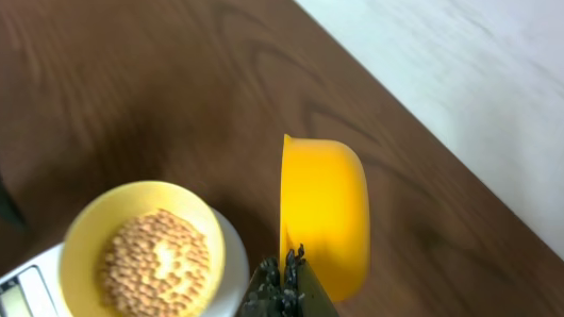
### How far into the scene is the spot at pixel column 123, row 37, counting from the camera (meters)? Number only.
0.445

### How far into the scene is the spot at pixel column 127, row 300, counting from the camera (meters)? Number only.
0.269

### How far into the scene is the spot at pixel column 57, row 240, counting from the camera (meters)? Number only.
0.327

### How far into the scene is the spot at pixel column 101, row 266, counting from the camera (meters)? Number only.
0.277

### How far into the scene is the spot at pixel column 138, row 200, counting from the camera (meters)? Number only.
0.287

### How far into the scene is the spot at pixel column 134, row 220, counting from the camera (meters)? Number only.
0.297

### Find the depth of the spot at pixel column 30, row 262. (in meters) Number only.
0.297

